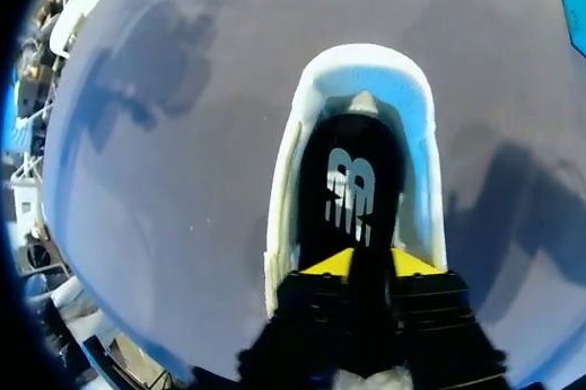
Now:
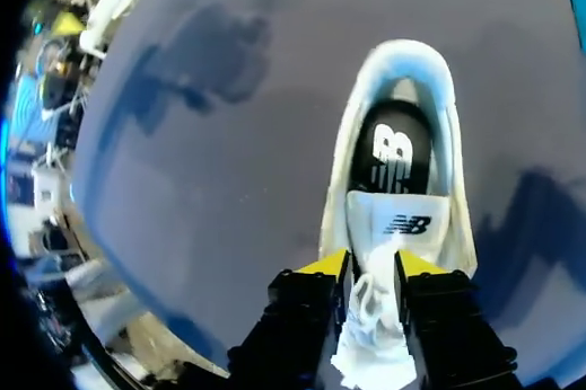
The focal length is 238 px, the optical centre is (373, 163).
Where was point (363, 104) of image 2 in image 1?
[300, 131]
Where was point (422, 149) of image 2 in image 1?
[388, 177]
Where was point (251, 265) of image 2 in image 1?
[209, 293]
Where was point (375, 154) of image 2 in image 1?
[329, 186]
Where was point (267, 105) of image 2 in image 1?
[210, 117]
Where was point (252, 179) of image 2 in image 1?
[199, 203]
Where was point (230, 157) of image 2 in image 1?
[176, 177]
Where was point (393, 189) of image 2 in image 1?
[353, 228]
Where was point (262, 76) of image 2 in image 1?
[206, 82]
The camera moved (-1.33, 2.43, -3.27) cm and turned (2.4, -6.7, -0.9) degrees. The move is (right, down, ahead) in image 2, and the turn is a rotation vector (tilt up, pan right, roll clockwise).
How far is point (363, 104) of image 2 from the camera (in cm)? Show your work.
Same point in image 1: (300, 131)
Lens distortion: small
Without the rotation = (300, 131) rotated by (-2.4, 6.7, 0.9) degrees = (330, 141)
Shift in y = 141 − 104 = 37 px
Pixels from centre = 141 − 163 = -22 px
Depth = (focal length × move down − pixels from centre × move ahead) ÷ shift = (238 × 2.43 − (-22) × (-3.27)) ÷ 37 = (578.34 − 71.94) ÷ 37 = 506.4 ÷ 37 = 13.7 cm
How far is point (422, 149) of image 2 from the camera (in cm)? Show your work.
Same point in image 1: (388, 177)
Lens distortion: small
Without the rotation = (388, 177) rotated by (-2.4, 6.7, 0.9) degrees = (416, 188)
Shift in y = 188 − 149 = 39 px
Pixels from centre = 188 − 163 = 25 px
Depth = (focal length × move down − pixels from centre × move ahead) ÷ shift = (238 × 2.43 − 25 × (-3.27)) ÷ 39 = (578.34 − (-81.75)) ÷ 39 = 660.09 ÷ 39 = 16.9 cm
